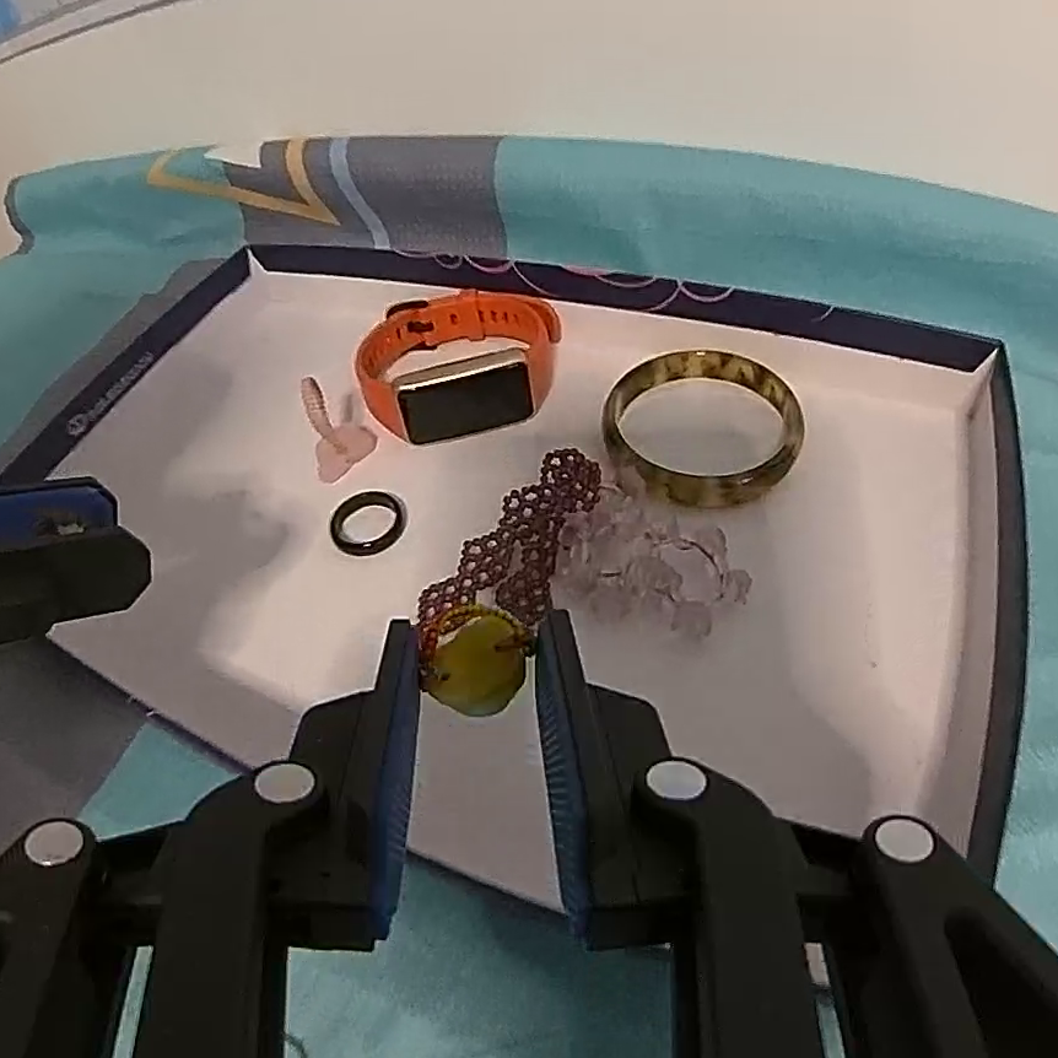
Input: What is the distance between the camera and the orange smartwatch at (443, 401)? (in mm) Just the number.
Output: 229
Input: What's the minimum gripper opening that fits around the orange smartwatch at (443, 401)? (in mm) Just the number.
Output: 63
